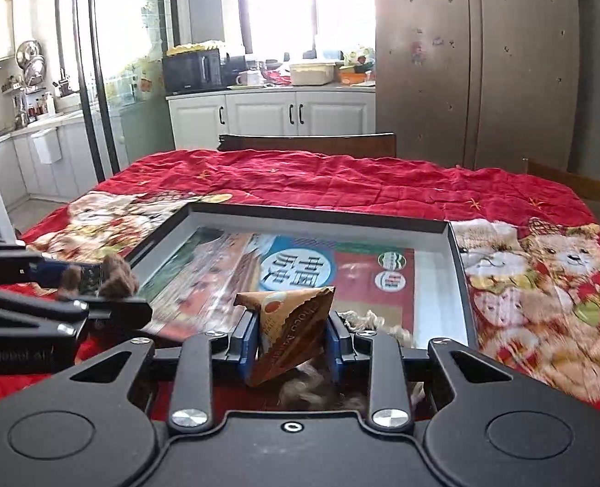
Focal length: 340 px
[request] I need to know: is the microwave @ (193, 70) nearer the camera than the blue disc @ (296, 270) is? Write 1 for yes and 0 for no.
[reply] 0
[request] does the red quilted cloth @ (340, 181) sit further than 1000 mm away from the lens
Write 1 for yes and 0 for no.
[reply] 0
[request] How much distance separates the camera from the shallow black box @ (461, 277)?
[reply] about 26.9 cm
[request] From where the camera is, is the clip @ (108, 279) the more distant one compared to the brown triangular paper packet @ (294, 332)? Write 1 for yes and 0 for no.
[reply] 1
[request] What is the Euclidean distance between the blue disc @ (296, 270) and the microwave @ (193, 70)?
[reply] about 197.0 cm
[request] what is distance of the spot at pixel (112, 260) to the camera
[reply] about 17.6 cm
